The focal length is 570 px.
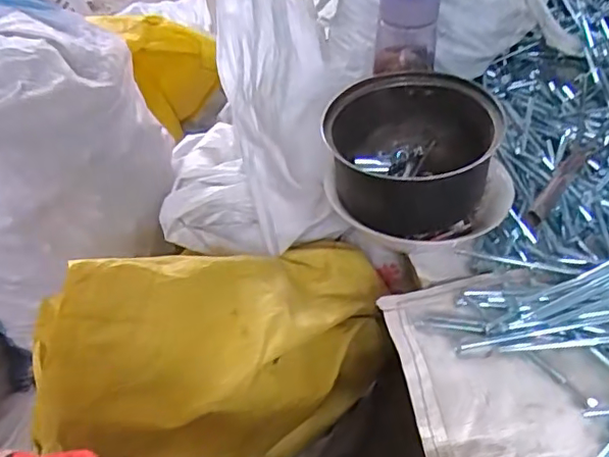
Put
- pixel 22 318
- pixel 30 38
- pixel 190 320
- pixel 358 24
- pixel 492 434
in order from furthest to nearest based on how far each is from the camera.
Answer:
pixel 358 24 > pixel 22 318 > pixel 30 38 > pixel 190 320 > pixel 492 434

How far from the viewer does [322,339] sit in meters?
0.554

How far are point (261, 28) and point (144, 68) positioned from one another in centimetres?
34.6

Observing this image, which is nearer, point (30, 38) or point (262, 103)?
point (30, 38)

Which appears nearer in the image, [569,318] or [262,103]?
[569,318]

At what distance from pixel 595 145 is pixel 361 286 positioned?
324mm

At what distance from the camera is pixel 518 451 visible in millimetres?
434

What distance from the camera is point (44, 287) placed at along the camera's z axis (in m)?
0.606

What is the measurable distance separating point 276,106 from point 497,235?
297 millimetres

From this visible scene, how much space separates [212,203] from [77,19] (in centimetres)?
25.0

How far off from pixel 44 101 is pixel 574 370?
532mm

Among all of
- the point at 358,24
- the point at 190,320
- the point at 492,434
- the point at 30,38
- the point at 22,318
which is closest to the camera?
the point at 492,434

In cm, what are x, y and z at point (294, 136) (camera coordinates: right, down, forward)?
(-1.3, -11.8, 73.5)

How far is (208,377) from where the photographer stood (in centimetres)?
49.7

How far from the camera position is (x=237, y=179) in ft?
2.188

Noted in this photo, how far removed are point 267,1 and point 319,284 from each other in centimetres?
33.8

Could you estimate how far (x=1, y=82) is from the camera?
1.690ft

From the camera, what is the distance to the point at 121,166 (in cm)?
60.7

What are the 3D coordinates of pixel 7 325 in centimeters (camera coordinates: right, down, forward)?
(-34.0, 11.2, 65.8)

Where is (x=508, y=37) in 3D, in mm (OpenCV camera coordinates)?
(286, -269, 807)

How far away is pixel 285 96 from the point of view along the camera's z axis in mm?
699

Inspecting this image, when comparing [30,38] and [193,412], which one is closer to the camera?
[193,412]

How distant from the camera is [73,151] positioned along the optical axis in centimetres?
56.2
